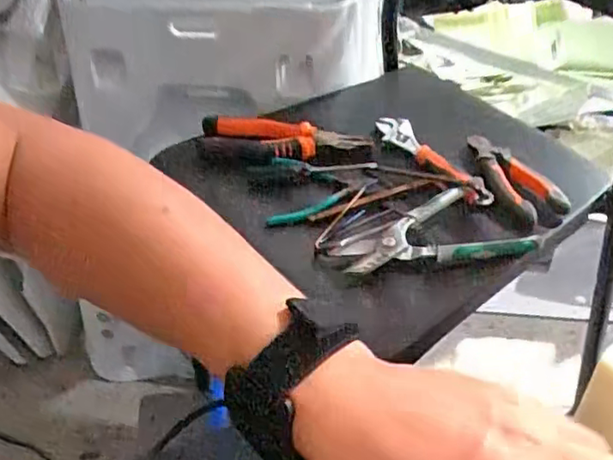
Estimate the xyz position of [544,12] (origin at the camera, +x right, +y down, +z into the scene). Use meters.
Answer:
(0.543, -0.496, 1.382)

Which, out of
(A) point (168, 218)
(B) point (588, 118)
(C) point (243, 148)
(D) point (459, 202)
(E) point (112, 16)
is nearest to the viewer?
(A) point (168, 218)

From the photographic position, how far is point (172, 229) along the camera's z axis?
0.298 m

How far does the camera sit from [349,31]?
0.851 m

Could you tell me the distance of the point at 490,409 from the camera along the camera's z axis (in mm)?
236

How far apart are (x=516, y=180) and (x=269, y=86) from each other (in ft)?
1.307

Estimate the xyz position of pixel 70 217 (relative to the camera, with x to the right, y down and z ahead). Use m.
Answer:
(-0.118, -0.006, 0.304)

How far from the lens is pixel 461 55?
3.811 ft

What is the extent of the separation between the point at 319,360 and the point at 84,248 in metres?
0.138

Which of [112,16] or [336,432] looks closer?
[336,432]

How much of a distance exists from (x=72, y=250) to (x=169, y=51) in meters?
0.573

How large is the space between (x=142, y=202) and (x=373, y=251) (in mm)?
297

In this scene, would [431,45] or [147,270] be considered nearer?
[147,270]

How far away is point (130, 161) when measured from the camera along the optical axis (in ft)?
1.047

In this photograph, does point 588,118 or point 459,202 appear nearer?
point 459,202

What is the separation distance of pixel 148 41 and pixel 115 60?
2.73 inches

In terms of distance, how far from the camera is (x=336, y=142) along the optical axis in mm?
697

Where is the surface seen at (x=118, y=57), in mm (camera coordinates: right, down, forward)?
(-267, -245, 865)

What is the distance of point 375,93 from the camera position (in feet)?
2.675

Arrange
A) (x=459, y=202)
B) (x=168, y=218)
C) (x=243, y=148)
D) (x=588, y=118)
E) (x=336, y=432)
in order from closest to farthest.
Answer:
1. (x=336, y=432)
2. (x=168, y=218)
3. (x=459, y=202)
4. (x=243, y=148)
5. (x=588, y=118)

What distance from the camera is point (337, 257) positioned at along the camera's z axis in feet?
1.876

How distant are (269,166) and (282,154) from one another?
2.3 cm

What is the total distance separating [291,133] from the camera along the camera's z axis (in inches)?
27.38
